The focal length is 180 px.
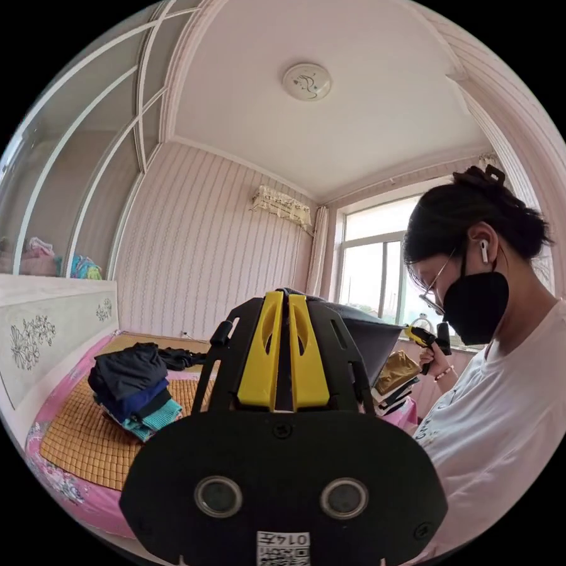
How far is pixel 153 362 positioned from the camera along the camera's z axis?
1.812 feet

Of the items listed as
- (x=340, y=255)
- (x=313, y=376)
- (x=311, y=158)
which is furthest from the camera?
(x=340, y=255)

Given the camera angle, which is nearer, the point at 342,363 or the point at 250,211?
the point at 342,363

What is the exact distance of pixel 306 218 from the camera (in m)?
2.798

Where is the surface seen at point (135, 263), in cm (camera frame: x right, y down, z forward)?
(-163.7, -23.3, 155.6)

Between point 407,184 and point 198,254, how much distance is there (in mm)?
2913

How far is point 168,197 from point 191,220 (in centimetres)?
43.2

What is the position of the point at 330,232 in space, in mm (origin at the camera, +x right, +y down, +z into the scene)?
(819, -887, 2915)

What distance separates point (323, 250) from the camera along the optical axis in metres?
2.860

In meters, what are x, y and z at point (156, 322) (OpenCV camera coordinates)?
(-1.441, 0.430, 1.680)

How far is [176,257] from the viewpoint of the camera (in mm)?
1838

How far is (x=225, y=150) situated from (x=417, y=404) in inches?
161.34

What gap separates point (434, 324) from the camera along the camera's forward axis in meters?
1.376

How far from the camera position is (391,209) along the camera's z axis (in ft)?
7.469

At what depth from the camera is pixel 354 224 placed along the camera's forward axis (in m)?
2.845

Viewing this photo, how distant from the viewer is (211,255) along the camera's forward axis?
2077 millimetres

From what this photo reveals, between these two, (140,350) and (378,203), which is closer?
(140,350)

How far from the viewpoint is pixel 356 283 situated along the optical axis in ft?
8.231

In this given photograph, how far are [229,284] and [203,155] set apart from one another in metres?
1.861

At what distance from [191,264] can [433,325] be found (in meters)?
2.785

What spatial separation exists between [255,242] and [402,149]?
2.440 meters

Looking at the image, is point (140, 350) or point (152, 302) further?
point (152, 302)

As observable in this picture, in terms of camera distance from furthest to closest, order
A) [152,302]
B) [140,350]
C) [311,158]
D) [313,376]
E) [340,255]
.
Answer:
[340,255] > [311,158] > [152,302] > [140,350] > [313,376]
